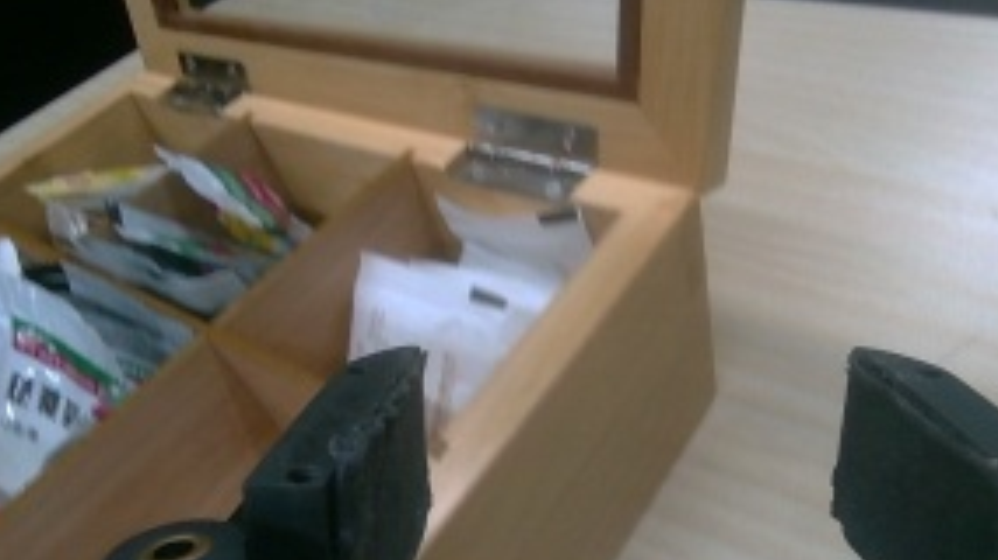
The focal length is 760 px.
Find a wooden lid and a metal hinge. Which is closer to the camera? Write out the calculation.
Wooden lid: at (407, 43), depth: about 21.0 cm
Metal hinge: at (530, 155), depth: about 18.9 cm
Comparison: 18.9 < 21.0
Closer to the camera: metal hinge
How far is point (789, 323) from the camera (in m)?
0.23
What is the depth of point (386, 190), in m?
0.20
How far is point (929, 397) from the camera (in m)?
0.08
